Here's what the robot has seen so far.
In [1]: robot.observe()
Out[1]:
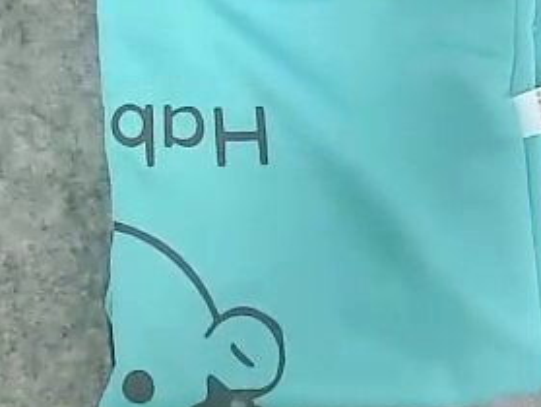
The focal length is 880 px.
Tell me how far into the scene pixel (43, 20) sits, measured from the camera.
30.2 centimetres
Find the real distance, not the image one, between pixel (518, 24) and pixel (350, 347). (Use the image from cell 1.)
11.5 centimetres
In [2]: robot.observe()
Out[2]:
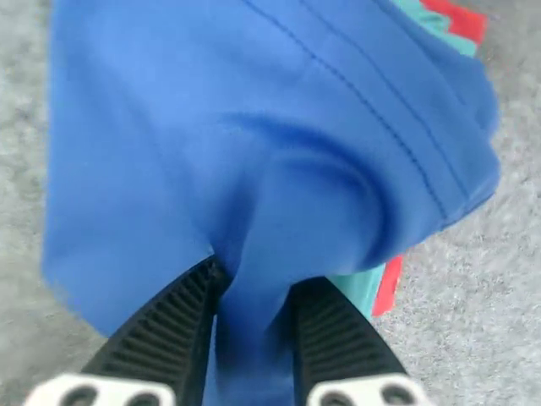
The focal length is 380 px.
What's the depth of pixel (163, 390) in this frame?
7.2 centimetres
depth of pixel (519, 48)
20.5 centimetres
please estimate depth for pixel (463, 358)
26.6 centimetres
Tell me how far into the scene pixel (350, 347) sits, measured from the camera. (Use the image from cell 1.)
27.2 centimetres
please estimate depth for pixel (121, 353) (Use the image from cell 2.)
8.4 centimetres
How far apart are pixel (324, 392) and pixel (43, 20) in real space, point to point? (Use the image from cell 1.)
15.4 centimetres
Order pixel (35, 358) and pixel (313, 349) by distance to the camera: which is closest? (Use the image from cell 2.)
Pixel (313, 349)
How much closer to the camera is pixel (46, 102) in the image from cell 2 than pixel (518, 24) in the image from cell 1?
9.5 centimetres
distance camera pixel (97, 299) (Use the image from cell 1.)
29.2 centimetres
